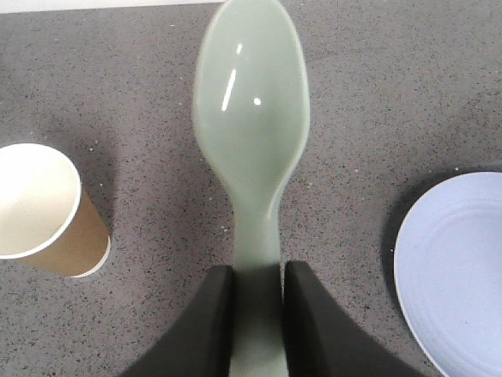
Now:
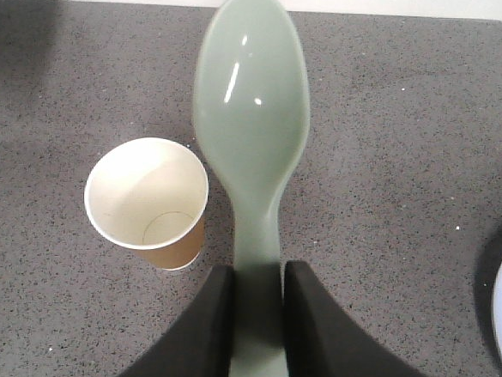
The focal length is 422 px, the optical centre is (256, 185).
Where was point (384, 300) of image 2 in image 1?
hidden
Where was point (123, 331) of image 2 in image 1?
[33, 344]
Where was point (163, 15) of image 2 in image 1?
[59, 21]
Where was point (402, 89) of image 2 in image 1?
hidden
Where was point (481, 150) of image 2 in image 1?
[382, 121]
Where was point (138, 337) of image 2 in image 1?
[49, 348]
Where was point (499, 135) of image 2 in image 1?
[399, 104]
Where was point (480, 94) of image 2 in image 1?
[379, 67]
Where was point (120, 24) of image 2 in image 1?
[14, 34]
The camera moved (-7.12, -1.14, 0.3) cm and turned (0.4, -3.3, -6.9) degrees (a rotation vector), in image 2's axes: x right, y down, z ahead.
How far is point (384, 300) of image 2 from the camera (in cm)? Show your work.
Same point in image 1: hidden, so can't triangulate
Estimated depth ~ 40.1 cm
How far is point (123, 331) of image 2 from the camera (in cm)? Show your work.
Same point in image 1: (33, 344)
Lens distortion: small
Corrected for the turn = (33, 344) rotated by (-0.4, 3.3, 6.9) degrees = (46, 317)
Parallax in x = 46 - 123 = -77 px
Pixels from centre = 46 - 256 = -210 px
Depth = (focal length * move right - pixels from centre * move ahead) / parallax = (422 * (-7.12) - (-210) * 0.3) / (-77) = (-3004.64 - (-63)) / (-77) = -2941.64 / (-77) = 38.2 cm
